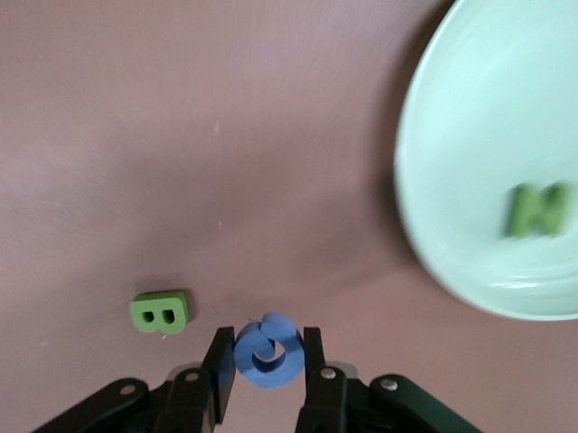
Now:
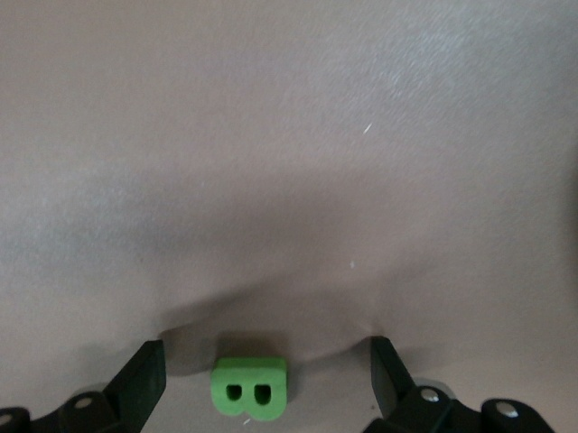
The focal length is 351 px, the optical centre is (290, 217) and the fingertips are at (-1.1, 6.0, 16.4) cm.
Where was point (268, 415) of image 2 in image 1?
[175, 330]
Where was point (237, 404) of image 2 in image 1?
[151, 324]
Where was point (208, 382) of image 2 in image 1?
[129, 312]
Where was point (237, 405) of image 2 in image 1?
[152, 325]
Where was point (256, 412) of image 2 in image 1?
[166, 329]
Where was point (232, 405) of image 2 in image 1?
[148, 325]
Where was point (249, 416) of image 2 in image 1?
[163, 332]
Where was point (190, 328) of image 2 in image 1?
[112, 275]
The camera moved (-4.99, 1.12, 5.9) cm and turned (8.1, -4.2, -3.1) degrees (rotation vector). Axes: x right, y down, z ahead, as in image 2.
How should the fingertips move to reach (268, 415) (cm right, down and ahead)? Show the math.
Same point in image 1: (175, 330)
Lens distortion: small
With the camera's turn undone = (175, 330) rotated by (-8.1, 4.2, 3.1) degrees = (190, 378)
Disparity in x = 190 - 268 = -78 px
Pixels from centre = 190 - 290 = -100 px
Depth = (focal length * move right - pixels from centre * move ahead) / disparity = (351 * (-4.99) - (-100) * 5.9) / (-78) = (-1751.49 - (-590)) / (-78) = -1161.49 / (-78) = 14.9 cm
Right of the camera = (x - centre x) * depth / focal length = (268 - 290) * 14.9 / 351 = -0.9 cm
Down from the camera = (y - centre y) * depth / focal length = (415 - 217) * 14.9 / 351 = 8.4 cm
From the fingertips = (right, down, depth) - fingertips = (-0.9, 8.4, 14.9) - (-1.1, 6.0, 16.4) = (0.2, 2.4, -1.5) cm
Between the fingers? no
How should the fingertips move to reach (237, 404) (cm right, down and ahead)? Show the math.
Same point in image 1: (151, 324)
Lens distortion: small
With the camera's turn undone = (151, 324) rotated by (-8.1, 4.2, 3.1) degrees = (166, 370)
Disparity in x = 166 - 237 = -71 px
Pixels from centre = 166 - 290 = -124 px
Depth = (focal length * move right - pixels from centre * move ahead) / disparity = (351 * (-4.99) - (-124) * 5.9) / (-71) = (-1751.49 - (-731.6)) / (-71) = -1019.89 / (-71) = 14.4 cm
Right of the camera = (x - centre x) * depth / focal length = (237 - 290) * 14.4 / 351 = -2.2 cm
Down from the camera = (y - centre y) * depth / focal length = (404 - 217) * 14.4 / 351 = 7.7 cm
From the fingertips = (right, down, depth) - fingertips = (-2.2, 7.7, 14.4) - (-1.1, 6.0, 16.4) = (-1.1, 1.7, -2.0) cm
Between the fingers? maybe
